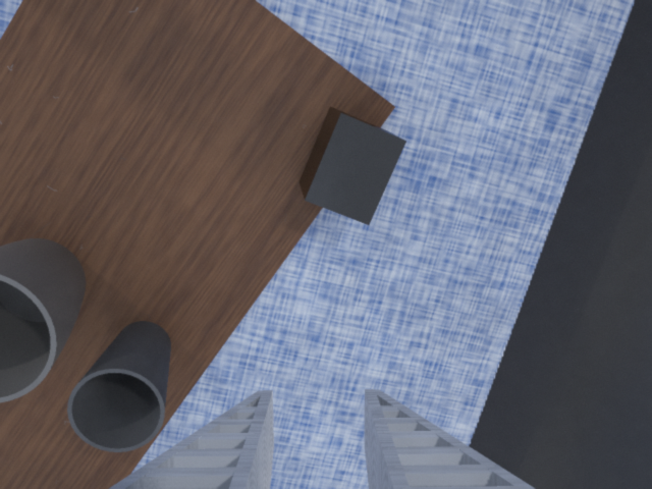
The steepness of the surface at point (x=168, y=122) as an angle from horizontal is 0 deg.
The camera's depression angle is 73 deg.
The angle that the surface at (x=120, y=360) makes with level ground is 84 deg.
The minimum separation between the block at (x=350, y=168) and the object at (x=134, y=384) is 0.165 m.
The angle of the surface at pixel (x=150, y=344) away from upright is 5 deg.
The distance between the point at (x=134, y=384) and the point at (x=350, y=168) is 0.257 m.
